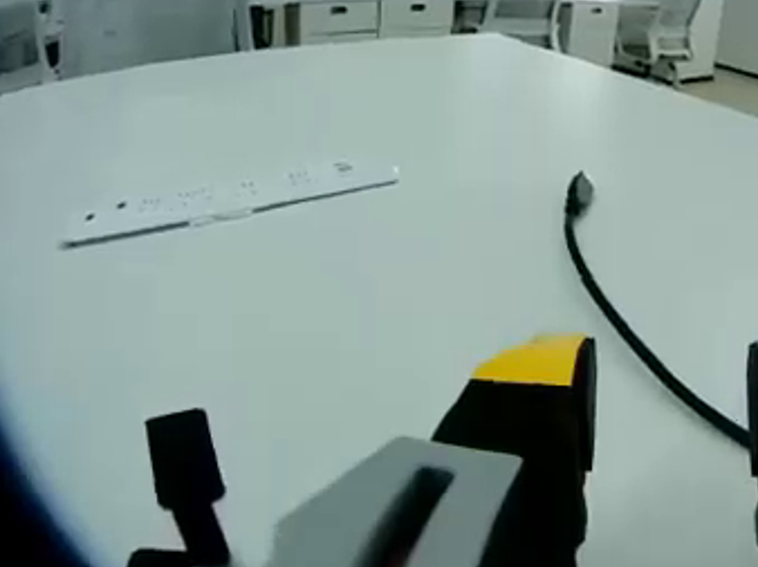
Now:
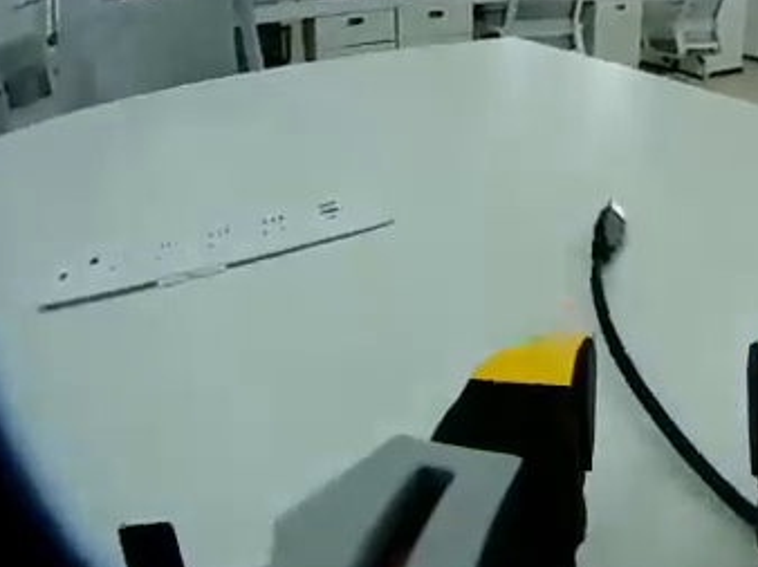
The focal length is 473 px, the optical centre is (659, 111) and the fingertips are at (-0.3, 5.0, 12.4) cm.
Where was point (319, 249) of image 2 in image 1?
[331, 201]
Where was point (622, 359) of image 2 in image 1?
[603, 303]
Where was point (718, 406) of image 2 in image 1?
[695, 358]
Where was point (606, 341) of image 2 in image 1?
[587, 289]
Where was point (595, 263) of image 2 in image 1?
[568, 216]
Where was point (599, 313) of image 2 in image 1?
[575, 260]
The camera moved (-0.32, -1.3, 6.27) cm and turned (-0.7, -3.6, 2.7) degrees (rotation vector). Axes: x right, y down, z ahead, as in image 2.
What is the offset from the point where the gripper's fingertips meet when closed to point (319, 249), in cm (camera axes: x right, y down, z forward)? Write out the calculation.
In image 1: (331, 201)
Lens distortion: too large to triangulate
Depth by eye ≈ 21.2 cm
Right of the camera ≈ -19.6 cm
Down from the camera ≈ 8.0 cm
From the fingertips = (right, down, depth) − fingertips = (-19.6, 8.0, 21.2) − (-0.3, 5.0, 12.4) = (-19.3, 3.0, 8.8) cm
Between the fingers? no
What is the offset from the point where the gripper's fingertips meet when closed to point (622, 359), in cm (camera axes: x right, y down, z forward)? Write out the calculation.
In image 1: (603, 303)
Lens distortion: too large to triangulate
Depth by eye ≈ 16.5 cm
Right of the camera ≈ -1.4 cm
Down from the camera ≈ 9.6 cm
From the fingertips = (right, down, depth) − fingertips = (-1.4, 9.6, 16.5) − (-0.3, 5.0, 12.4) = (-1.1, 4.6, 4.1) cm
Between the fingers? no
